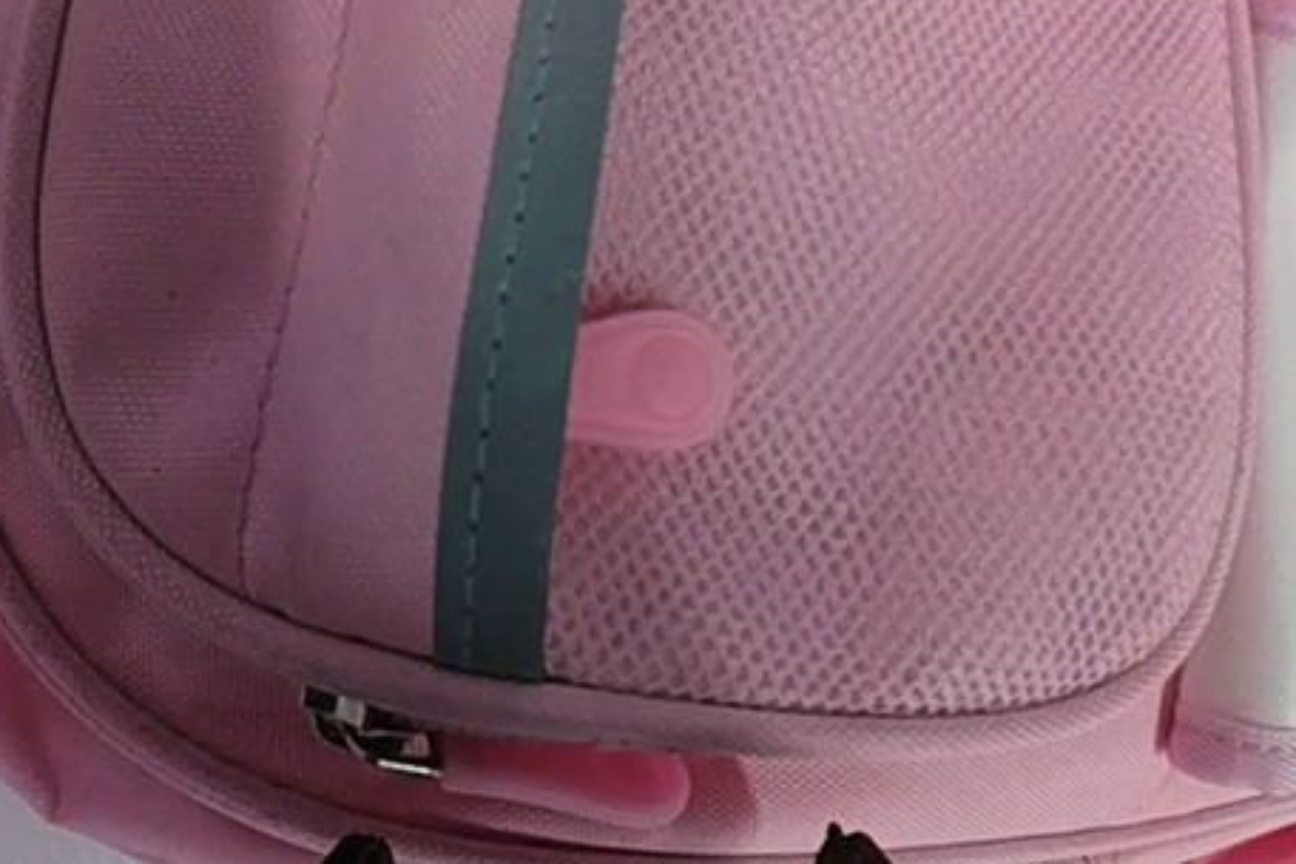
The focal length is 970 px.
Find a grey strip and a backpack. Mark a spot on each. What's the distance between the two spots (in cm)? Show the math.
Grey strip: at (507, 444), depth: about 9.0 cm
Backpack: at (575, 308), depth: about 9.0 cm
Difference in the image plane: about 1.4 cm
Depth difference = 9.0 - 9.0 = 0.0 cm
Distance = sqrt(difference in the image plane^2 + depth difference^2) = sqrt(1.4^2 + 0.0^2) = 1.4 cm
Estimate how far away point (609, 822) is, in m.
0.10
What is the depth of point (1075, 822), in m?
0.12
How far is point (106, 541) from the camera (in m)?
0.09
